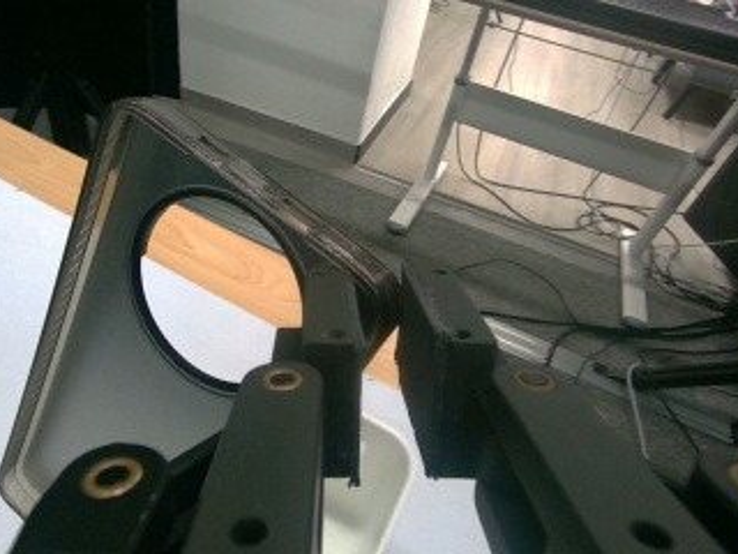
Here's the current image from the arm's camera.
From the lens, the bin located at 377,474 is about 27.2cm away.
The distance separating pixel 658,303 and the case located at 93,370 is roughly 178.1cm.
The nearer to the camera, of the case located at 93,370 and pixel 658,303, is the case located at 93,370.
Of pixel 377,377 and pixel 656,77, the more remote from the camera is pixel 656,77.
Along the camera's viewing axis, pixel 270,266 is 50.4cm out.
